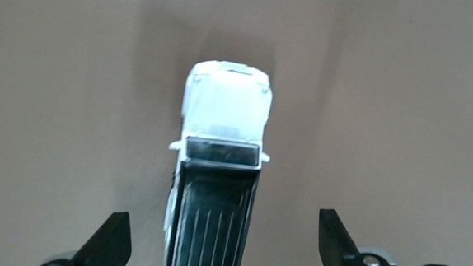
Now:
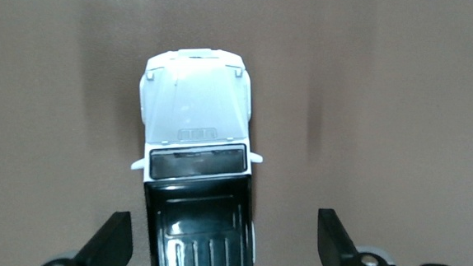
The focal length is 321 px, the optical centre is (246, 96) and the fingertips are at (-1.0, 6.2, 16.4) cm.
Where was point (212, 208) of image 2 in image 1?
[227, 189]
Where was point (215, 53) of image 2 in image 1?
[249, 70]
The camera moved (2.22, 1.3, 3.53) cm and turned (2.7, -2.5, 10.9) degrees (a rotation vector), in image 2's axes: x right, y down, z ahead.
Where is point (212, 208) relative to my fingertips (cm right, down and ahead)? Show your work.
Same point in image 1: (227, 189)
Lens distortion: small
Without the rotation = (227, 189) rotated by (-2.7, 2.5, -10.9) degrees = (260, 206)
Disparity in x = 260 - 212 = 48 px
Pixels from centre = 260 - 246 = 14 px
Depth = (focal length * move right - pixels from centre * move ahead) / disparity = (321 * 2.22 - 14 * 3.53) / 48 = (712.62 - 49.42) / 48 = 663.2 / 48 = 13.8 cm
Right of the camera = (x - centre x) * depth / focal length = (212 - 246) * 13.8 / 321 = -1.5 cm
Down from the camera = (y - centre y) * depth / focal length = (208 - 96) * 13.8 / 321 = 4.8 cm
Offset = (right, down, depth) - fingertips = (-1.5, 4.8, 13.8) - (-1.0, 6.2, 16.4) = (-0.5, -1.4, -2.6) cm
Would closing now pinch that exact spot? maybe
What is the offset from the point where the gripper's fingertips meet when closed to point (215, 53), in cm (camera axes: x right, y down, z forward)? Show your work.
Same point in image 1: (249, 70)
Lens distortion: small
Without the rotation = (249, 70) rotated by (-2.7, 2.5, -10.9) degrees = (259, 84)
Disparity in x = 259 - 215 = 44 px
Pixels from centre = 259 - 246 = 13 px
Depth = (focal length * move right - pixels from centre * move ahead) / disparity = (321 * 2.22 - 13 * 3.53) / 44 = (712.62 - 45.89) / 44 = 666.73 / 44 = 15.2 cm
Right of the camera = (x - centre x) * depth / focal length = (215 - 246) * 15.2 / 321 = -1.5 cm
Down from the camera = (y - centre y) * depth / focal length = (53 - 96) * 15.2 / 321 = -2.0 cm
Offset = (right, down, depth) - fingertips = (-1.5, -2.0, 15.2) - (-1.0, 6.2, 16.4) = (-0.5, -8.2, -1.2) cm
Would closing now pinch that exact spot? no
